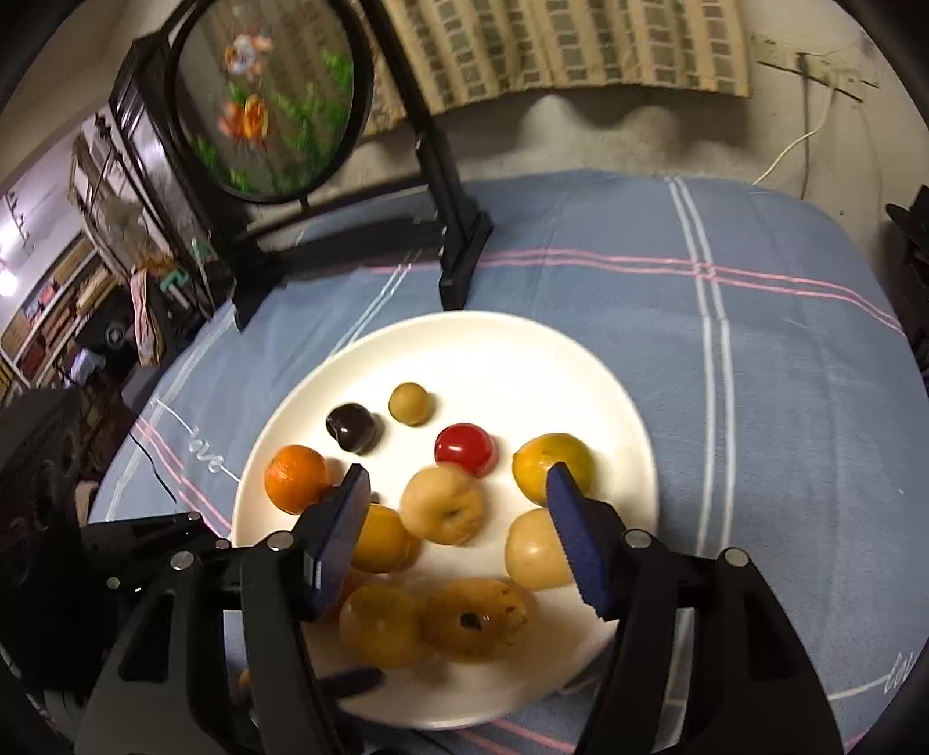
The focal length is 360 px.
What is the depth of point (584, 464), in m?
0.153
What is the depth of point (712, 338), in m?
0.191
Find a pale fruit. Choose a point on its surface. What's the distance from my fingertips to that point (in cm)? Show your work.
Where the fingertips would meet: pixel (463, 478), depth ≈ 12.9 cm
Pale fruit: pixel (442, 504), depth ≈ 16.7 cm
Ahead = object depth - fingertip depth = 16.7 - 12.9 = 3.8 cm
Right of the fingertips ≈ -1.0 cm
Down from the fingertips ≈ 2.4 cm
Straight-line distance = √(ahead² + right² + down²) = √(3.8² + (-1.0)² + 2.4²) = 4.6 cm
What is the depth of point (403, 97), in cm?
22.6
